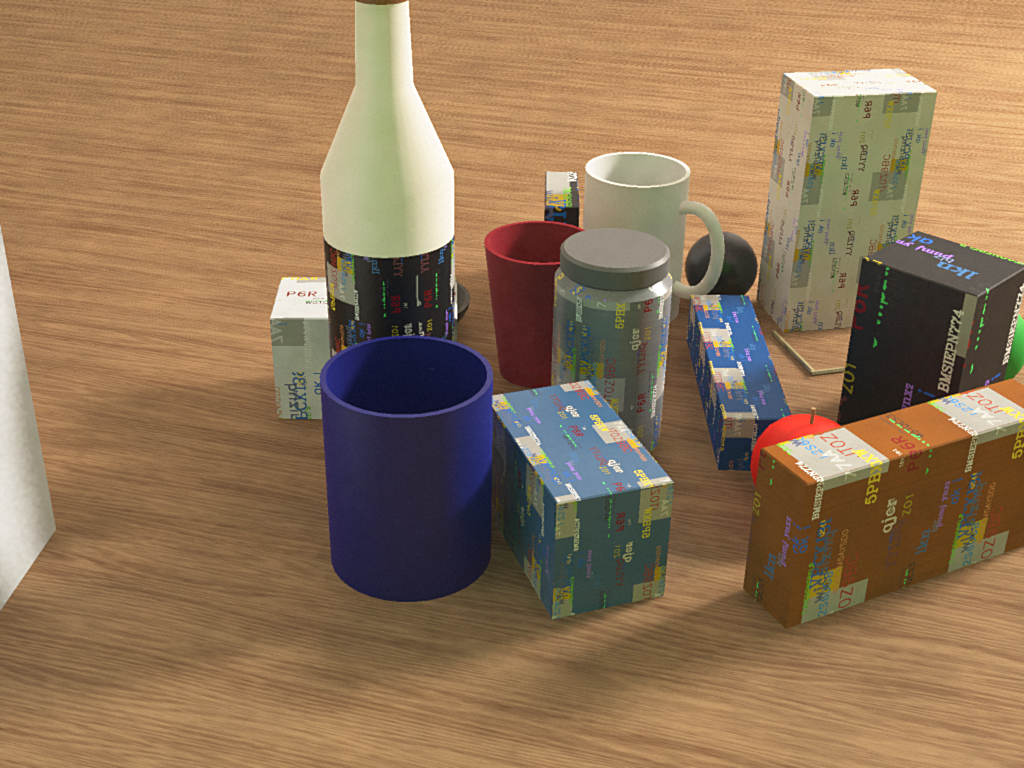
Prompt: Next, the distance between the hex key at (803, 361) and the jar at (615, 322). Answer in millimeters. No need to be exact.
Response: 231 mm.

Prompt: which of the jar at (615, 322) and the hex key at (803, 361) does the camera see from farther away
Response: The hex key.

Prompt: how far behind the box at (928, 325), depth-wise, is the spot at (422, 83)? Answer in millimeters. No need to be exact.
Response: 768 mm.

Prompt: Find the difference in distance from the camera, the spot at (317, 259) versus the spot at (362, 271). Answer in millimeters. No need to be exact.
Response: 365 mm.

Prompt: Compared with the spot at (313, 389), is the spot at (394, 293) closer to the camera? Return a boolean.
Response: True

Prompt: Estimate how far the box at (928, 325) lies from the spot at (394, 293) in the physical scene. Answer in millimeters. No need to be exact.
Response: 327 mm.

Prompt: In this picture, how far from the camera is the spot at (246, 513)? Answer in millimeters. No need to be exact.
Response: 775 mm.

